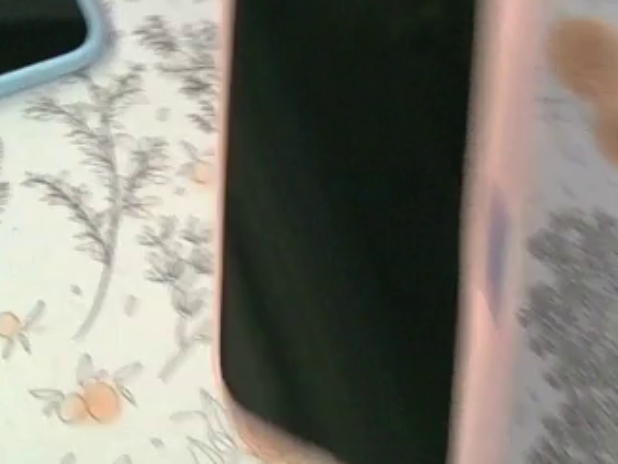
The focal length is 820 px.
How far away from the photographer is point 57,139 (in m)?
0.314

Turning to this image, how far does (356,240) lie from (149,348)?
0.173 meters

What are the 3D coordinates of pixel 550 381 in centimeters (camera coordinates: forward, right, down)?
(33.5, 10.1, 6.2)

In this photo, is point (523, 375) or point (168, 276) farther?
point (523, 375)

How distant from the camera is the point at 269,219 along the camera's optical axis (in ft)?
0.532

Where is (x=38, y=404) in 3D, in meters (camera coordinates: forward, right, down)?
(0.289, -0.092, 0.059)

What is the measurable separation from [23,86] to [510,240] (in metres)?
0.235

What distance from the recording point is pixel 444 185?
13.3 centimetres

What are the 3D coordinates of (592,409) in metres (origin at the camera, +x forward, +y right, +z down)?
(0.336, 0.119, 0.075)

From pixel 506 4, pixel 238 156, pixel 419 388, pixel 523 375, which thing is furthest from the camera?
pixel 523 375

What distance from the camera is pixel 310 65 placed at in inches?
5.92

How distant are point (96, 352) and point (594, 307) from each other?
207 millimetres

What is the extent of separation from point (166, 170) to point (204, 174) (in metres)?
0.015

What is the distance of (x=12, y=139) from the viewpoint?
0.311 m

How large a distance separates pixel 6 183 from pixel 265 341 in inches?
6.91

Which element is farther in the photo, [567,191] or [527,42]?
[567,191]

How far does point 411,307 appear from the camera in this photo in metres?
0.141

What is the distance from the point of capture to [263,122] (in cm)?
16.0

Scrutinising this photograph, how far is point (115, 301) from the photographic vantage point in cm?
30.4

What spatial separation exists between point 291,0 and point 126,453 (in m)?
0.194

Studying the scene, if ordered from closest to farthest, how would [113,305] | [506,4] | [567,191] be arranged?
[506,4]
[113,305]
[567,191]

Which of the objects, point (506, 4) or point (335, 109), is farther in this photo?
point (335, 109)

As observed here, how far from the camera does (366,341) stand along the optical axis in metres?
0.149
